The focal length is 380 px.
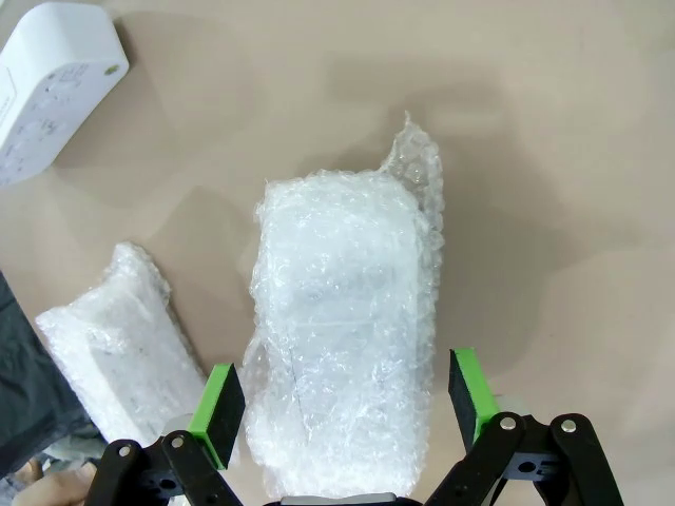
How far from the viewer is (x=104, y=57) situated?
160 mm

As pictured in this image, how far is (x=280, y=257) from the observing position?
0.394ft

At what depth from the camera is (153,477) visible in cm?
8.6

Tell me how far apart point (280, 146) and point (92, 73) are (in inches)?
4.63

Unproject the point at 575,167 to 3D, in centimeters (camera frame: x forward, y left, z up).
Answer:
(15.6, -11.3, 4.4)

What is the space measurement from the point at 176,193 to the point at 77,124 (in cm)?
9.6

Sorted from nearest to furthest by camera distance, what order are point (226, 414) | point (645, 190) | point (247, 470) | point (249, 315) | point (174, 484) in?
point (174, 484), point (226, 414), point (645, 190), point (249, 315), point (247, 470)

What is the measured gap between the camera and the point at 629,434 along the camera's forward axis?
199 millimetres

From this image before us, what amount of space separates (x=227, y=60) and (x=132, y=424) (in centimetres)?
21.3

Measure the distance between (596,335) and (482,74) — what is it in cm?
15.5

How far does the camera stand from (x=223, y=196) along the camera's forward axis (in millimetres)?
206

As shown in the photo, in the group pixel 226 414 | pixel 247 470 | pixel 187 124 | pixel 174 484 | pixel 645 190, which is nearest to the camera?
pixel 174 484

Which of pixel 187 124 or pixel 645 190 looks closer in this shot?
pixel 645 190

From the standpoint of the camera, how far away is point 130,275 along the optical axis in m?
0.214

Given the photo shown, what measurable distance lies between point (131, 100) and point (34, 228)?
0.172 m

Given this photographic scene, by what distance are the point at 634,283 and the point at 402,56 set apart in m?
0.171

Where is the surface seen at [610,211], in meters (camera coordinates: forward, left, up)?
(0.159, -0.136, 0.024)

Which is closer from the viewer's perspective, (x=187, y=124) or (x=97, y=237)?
(x=187, y=124)

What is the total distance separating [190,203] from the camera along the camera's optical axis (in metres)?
0.213

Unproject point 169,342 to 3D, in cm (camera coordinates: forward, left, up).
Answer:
(22.7, 11.0, -5.4)

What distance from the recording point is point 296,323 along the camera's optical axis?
12.5 centimetres

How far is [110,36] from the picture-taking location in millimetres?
165

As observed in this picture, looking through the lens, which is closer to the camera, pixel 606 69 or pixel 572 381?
pixel 606 69
